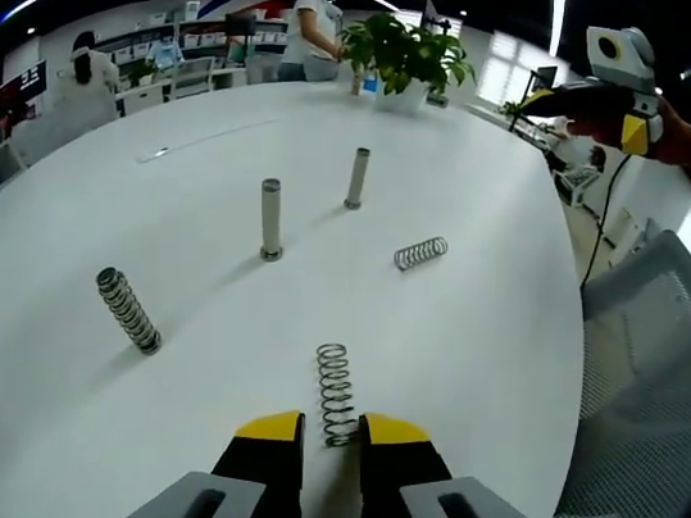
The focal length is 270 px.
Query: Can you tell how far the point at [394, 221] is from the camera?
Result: The depth is 250 millimetres.
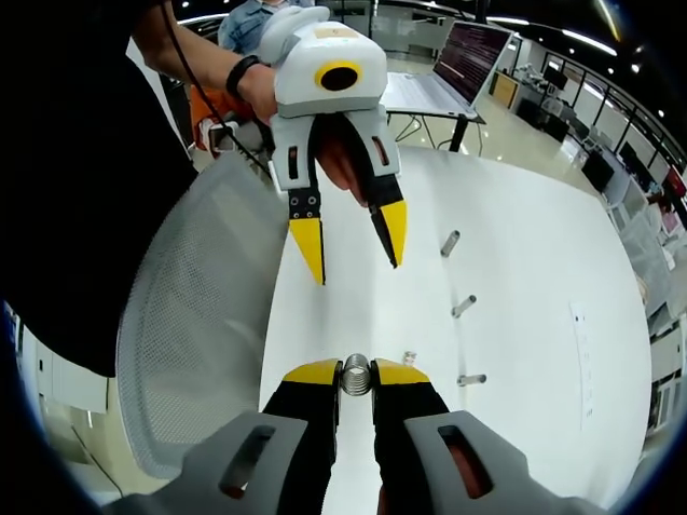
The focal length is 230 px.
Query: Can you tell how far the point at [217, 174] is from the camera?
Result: The depth is 272 millimetres.
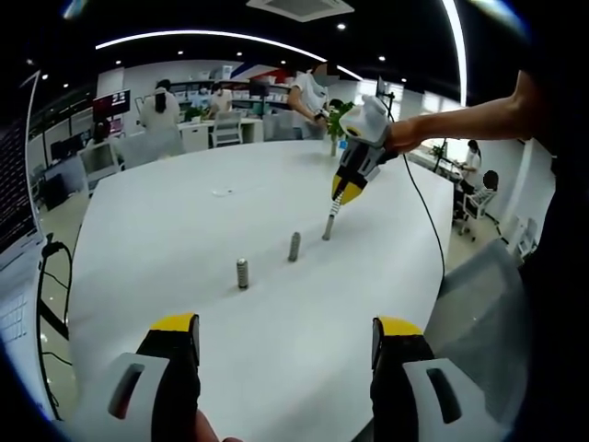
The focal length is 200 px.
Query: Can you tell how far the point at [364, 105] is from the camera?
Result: The depth is 246 millimetres.
